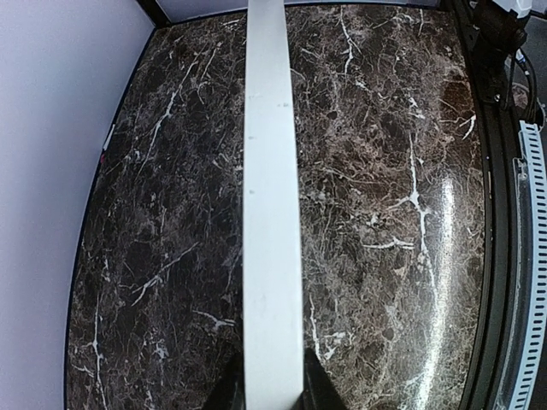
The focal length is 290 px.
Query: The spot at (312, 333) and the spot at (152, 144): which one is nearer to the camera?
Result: spot at (312, 333)
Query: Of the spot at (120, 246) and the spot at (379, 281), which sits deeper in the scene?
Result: spot at (120, 246)
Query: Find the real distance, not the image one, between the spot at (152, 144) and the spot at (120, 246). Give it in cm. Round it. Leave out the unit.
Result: 20
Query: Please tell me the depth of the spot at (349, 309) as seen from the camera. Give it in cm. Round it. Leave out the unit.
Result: 36
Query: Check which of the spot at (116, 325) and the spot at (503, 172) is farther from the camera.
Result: spot at (116, 325)
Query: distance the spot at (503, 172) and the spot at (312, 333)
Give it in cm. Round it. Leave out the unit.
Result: 37
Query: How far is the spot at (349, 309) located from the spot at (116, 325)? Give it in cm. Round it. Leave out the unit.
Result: 39
